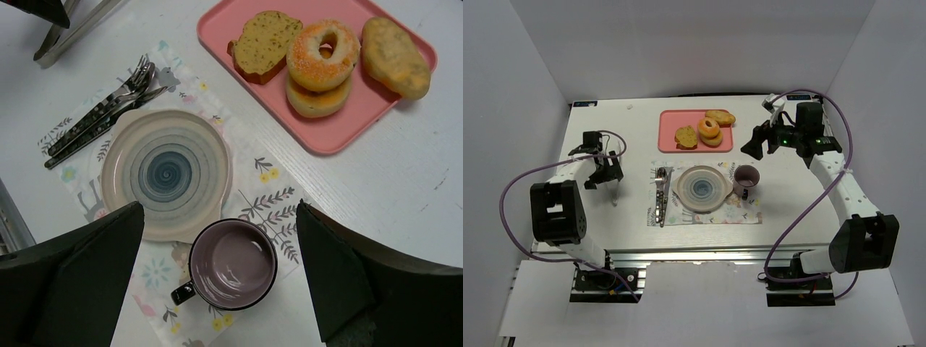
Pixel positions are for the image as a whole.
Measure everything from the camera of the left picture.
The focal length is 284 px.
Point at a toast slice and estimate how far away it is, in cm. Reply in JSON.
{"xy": [264, 42], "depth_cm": 40.6}
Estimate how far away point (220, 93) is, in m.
0.425
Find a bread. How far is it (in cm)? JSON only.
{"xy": [323, 45], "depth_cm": 36.7}
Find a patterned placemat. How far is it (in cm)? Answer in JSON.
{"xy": [267, 206], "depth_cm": 37.2}
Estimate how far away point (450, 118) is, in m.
0.364
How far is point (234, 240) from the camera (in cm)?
36.1
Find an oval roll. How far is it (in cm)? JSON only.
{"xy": [398, 57], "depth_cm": 35.1}
